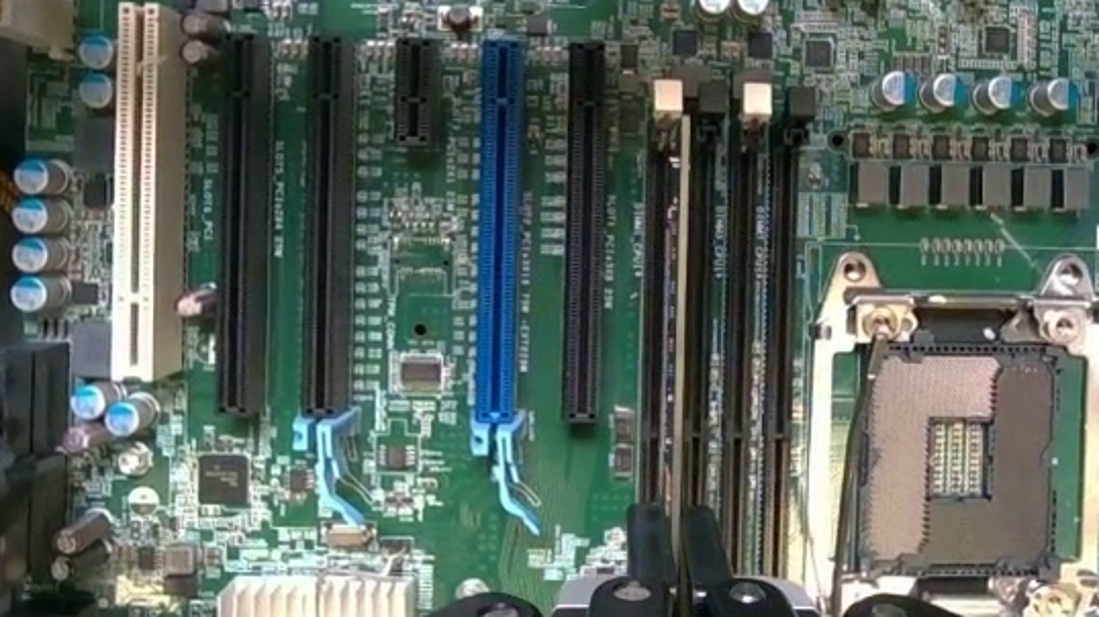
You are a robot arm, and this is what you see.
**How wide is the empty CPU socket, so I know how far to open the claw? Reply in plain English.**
Best guess: 0.048 meters.

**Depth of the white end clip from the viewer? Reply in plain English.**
Maybe 0.181 meters.

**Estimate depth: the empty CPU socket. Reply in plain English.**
Close to 0.203 meters.

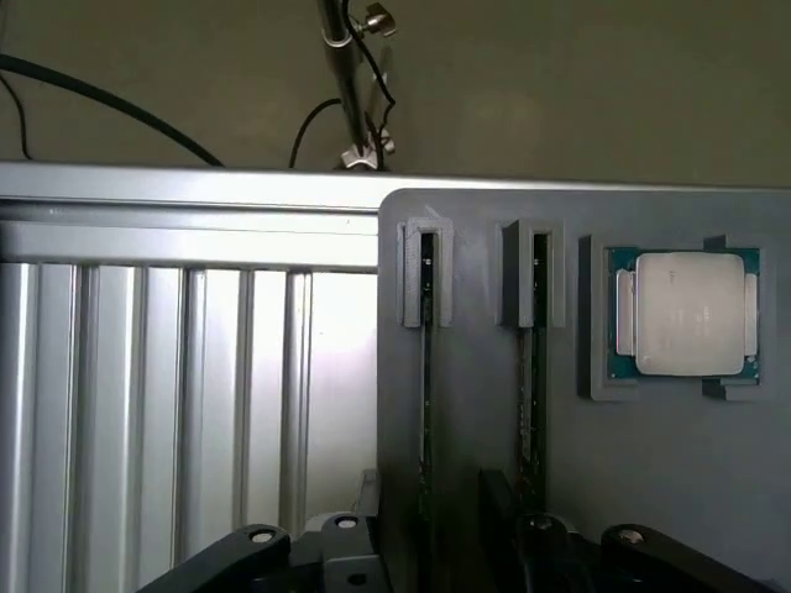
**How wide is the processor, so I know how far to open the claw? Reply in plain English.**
Best guess: 0.051 meters.

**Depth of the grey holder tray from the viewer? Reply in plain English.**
Maybe 0.177 meters.

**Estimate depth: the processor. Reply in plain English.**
Close to 0.164 meters.

